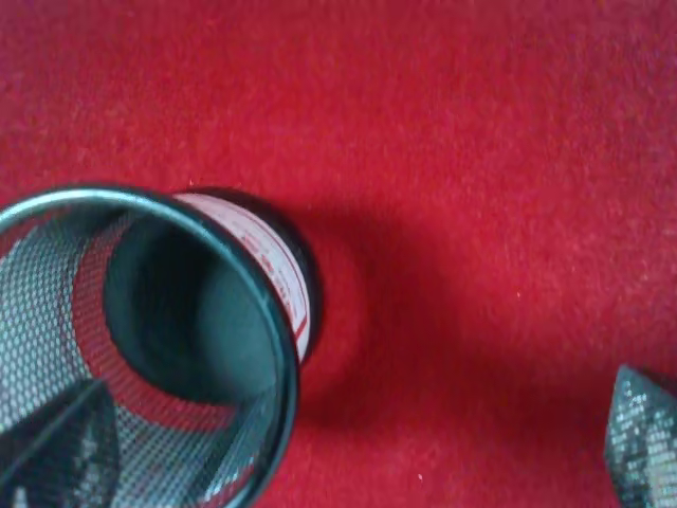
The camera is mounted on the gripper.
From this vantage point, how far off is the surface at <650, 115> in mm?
225mm
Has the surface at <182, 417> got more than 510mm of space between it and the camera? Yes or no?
No
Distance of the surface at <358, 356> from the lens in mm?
241mm
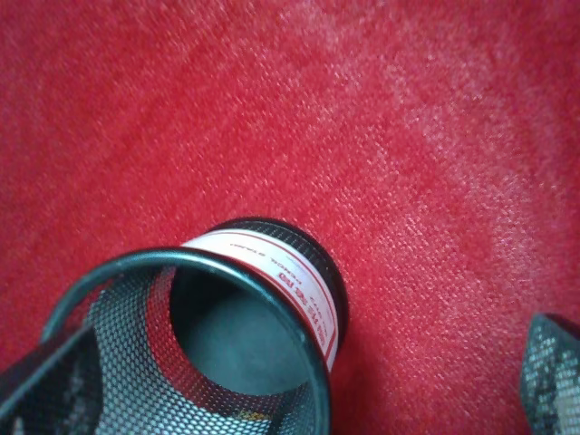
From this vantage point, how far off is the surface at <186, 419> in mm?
210mm
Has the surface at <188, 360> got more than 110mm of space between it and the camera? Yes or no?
Yes
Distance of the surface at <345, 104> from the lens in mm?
223mm
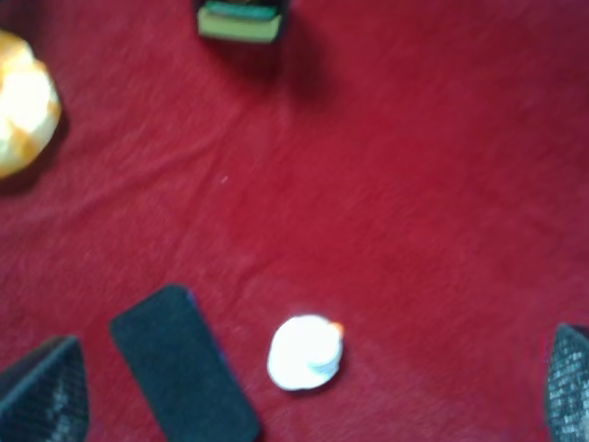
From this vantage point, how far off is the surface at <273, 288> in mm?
416mm
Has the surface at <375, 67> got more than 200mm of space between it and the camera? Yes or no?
Yes
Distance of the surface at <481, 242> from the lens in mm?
436mm
